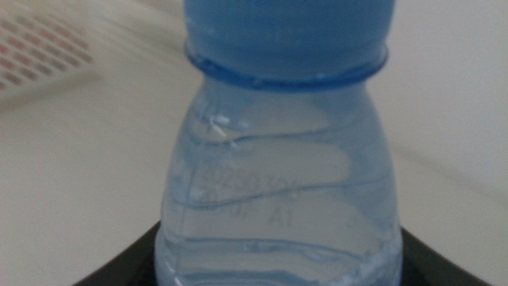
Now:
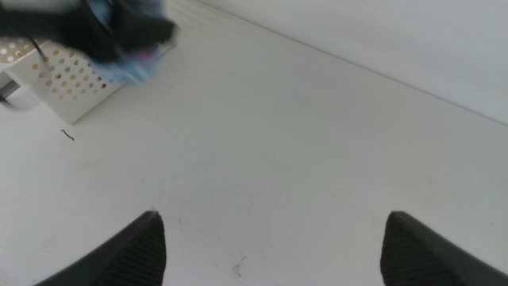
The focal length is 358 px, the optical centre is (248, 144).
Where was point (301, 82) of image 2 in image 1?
[276, 145]
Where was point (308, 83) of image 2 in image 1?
[287, 148]
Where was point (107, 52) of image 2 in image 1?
moved
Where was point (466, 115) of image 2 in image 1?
out of view
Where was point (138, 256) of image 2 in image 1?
on the gripper
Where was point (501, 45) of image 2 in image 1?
out of view
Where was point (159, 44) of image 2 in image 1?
moved
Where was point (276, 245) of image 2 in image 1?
out of view
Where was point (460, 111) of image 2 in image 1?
out of view
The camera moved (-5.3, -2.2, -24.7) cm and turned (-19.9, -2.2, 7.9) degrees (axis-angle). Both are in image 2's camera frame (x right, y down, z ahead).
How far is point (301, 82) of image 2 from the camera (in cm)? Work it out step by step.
Match in image 1: (276, 145)
Lens distortion: small
Corrected for the turn = (276, 145) rotated by (19.9, 2.2, -7.9) degrees = (283, 10)
Shift in y = 10 - 82 = -72 px
Pixels from centre = 10 - 144 = -134 px
Depth = (focal length * move down - pixels from centre * move ahead) / shift = (358 * (-2.2) - (-134) * (-24.7)) / (-72) = (-787.6 - 3309.8) / (-72) = -4097.4 / (-72) = 56.9 cm
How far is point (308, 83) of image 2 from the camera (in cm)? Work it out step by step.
Match in image 1: (287, 148)
Lens distortion: small
Corrected for the turn = (287, 148) rotated by (19.9, 2.2, -7.9) degrees = (295, 12)
Shift in y = 12 - 83 = -71 px
Pixels from centre = 12 - 144 = -132 px
Depth = (focal length * move down - pixels from centre * move ahead) / shift = (358 * (-2.2) - (-132) * (-24.7)) / (-71) = (-787.6 - 3260.4) / (-71) = -4048 / (-71) = 57.0 cm
